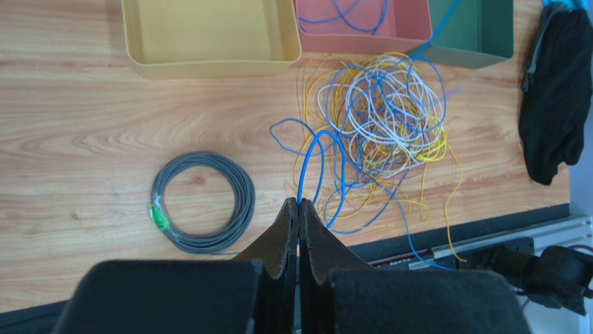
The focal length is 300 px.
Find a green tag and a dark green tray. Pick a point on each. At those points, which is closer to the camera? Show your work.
Green tag: at (161, 221), depth ≈ 34.2 cm
Dark green tray: at (472, 43), depth ≈ 53.1 cm
Depths: 34.2 < 53.1
Answer: green tag
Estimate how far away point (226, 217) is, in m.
0.379
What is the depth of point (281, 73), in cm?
40.4
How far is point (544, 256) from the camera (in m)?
0.459
